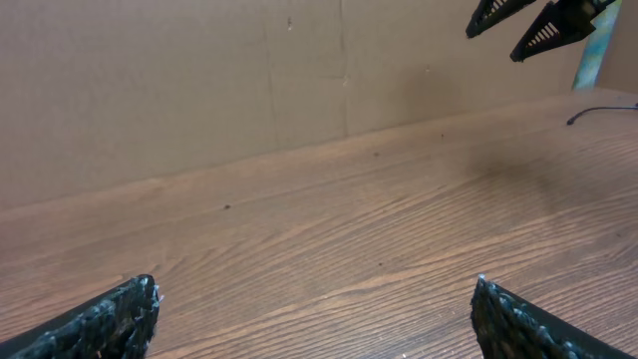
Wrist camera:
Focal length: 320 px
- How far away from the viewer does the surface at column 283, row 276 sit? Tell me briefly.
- Close to 344 mm.
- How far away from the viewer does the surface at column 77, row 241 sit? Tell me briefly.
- Close to 425 mm.
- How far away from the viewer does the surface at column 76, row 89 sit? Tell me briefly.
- Close to 492 mm.
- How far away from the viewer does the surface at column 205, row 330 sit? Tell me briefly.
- Close to 291 mm.
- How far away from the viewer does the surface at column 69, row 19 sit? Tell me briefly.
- Close to 457 mm.
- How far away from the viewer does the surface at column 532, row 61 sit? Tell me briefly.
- Close to 778 mm.
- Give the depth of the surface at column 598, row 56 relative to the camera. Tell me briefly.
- Somewhere near 852 mm.
